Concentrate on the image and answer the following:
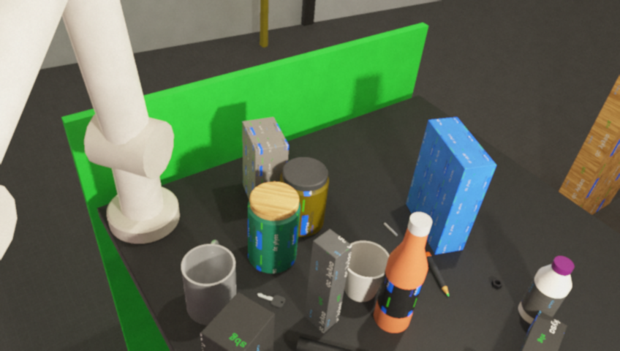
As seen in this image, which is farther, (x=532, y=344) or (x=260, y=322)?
(x=532, y=344)

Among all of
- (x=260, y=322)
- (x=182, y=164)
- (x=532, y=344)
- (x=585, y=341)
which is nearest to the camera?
(x=260, y=322)

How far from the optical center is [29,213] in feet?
6.48

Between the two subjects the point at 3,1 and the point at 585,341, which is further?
the point at 585,341

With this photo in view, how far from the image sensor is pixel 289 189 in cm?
87.0

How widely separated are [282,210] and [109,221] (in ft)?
1.11

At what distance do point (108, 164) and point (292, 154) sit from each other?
434 millimetres

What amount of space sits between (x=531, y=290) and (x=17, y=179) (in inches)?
78.37

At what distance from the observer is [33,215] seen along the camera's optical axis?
196.8cm

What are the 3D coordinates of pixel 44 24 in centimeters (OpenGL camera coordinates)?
(-27.9, 15.9, -54.9)

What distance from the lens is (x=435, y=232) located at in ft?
3.18

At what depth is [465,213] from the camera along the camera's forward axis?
92.4 cm

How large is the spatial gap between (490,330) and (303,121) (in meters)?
0.63

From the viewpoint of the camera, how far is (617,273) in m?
0.98

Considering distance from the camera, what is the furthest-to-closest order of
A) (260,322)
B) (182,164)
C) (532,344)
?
(182,164)
(532,344)
(260,322)

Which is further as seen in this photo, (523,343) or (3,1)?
(523,343)

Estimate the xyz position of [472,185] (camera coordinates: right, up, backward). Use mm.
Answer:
(273, -17, -877)

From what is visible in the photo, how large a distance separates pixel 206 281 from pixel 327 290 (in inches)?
8.99

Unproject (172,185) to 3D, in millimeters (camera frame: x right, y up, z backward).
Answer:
(-281, -20, -1073)

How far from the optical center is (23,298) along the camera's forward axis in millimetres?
1692

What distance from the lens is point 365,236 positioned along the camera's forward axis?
1.00 metres

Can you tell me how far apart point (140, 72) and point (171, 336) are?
224.9cm

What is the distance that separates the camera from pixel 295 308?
0.87m
